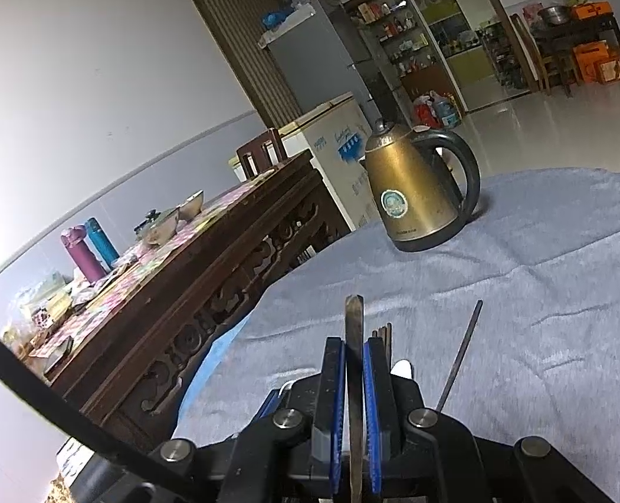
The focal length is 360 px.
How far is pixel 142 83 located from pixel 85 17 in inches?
24.52

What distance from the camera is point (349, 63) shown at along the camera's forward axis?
8.869ft

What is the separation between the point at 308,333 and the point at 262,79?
2757mm

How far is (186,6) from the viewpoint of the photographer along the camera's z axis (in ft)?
7.287

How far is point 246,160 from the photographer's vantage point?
1801 mm

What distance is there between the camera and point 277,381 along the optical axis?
0.511m

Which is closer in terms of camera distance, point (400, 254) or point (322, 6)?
point (400, 254)

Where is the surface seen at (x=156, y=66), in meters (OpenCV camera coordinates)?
(-1.005, -1.160, 1.943)

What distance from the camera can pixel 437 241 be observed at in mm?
598

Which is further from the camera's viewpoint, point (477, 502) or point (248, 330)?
point (248, 330)

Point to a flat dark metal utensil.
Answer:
(354, 327)

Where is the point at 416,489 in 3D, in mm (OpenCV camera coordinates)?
(21, 51, 63)

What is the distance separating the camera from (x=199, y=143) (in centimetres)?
213.0

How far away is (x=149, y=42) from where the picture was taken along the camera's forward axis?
191.5cm

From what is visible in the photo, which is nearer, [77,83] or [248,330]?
[248,330]

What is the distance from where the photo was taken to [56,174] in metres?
1.350

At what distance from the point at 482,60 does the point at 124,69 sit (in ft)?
13.952

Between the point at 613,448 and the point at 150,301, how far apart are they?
698 mm
